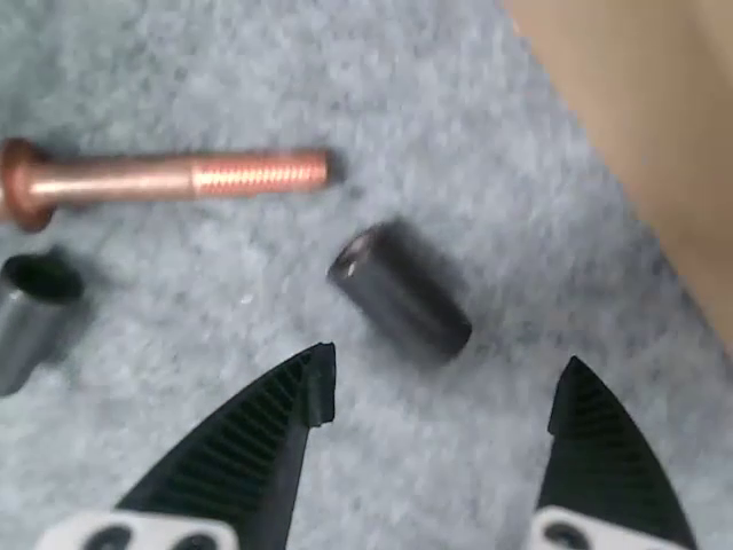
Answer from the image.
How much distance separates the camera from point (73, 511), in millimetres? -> 166 millimetres
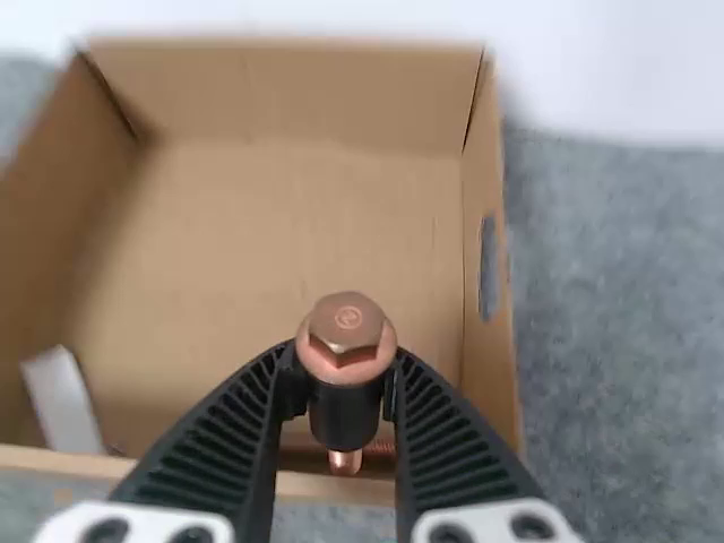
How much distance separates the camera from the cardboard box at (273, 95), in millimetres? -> 256 millimetres
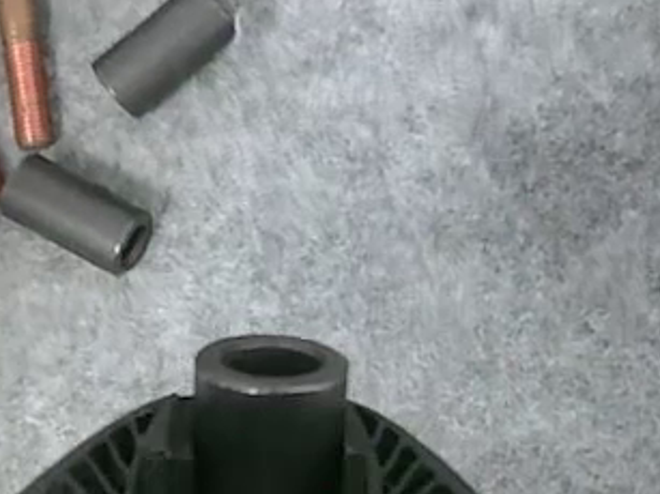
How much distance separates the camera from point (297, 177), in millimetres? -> 243 millimetres
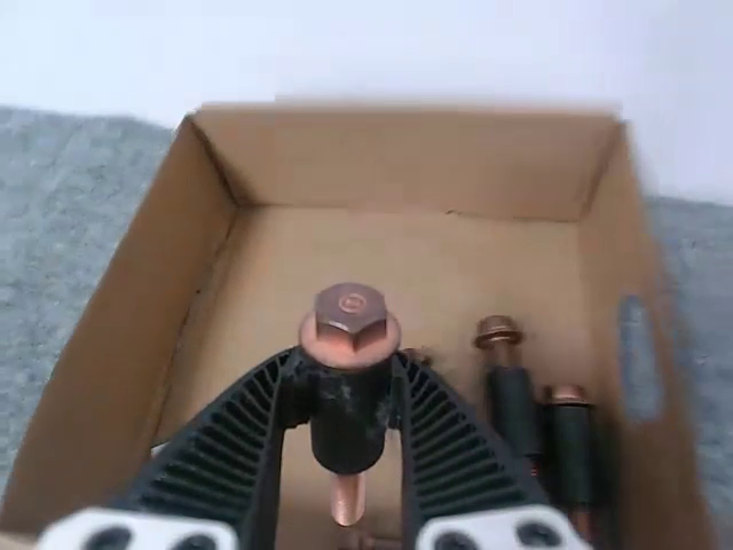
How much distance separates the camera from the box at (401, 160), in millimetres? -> 250 millimetres
